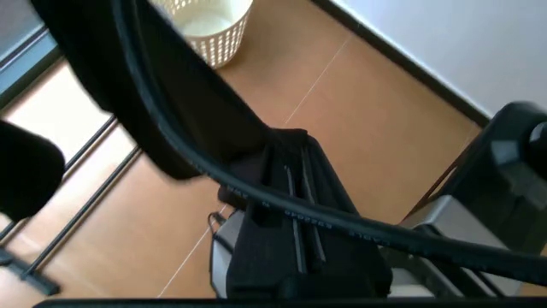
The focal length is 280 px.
**Question:** Where along the depth axis is the spot at pixel [108, 282], counting from the camera (metres)? Reply in plain English.
**Answer:** 1.08 meters.

**Question:** The spot at pixel [401, 57] is how far from the camera (metres)? Reply in plain English.
**Answer:** Maybe 1.44 meters.

**Question:** As seen in the photo, which lies farther from the camera: the spot at pixel [341, 48] or the spot at pixel [100, 242]? Reply in plain English.
**Answer:** My answer is the spot at pixel [341, 48].

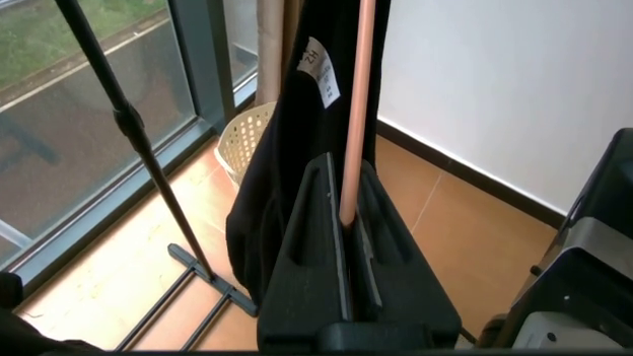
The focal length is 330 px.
**Question:** Where along the depth axis is the spot at pixel [89, 334], counting from the camera (metres)? Reply in plain English.
**Answer:** 1.04 meters.

**Question:** The spot at pixel [82, 306] is how far from the camera (metres)? Reply in plain English.
**Answer:** Maybe 1.09 meters.

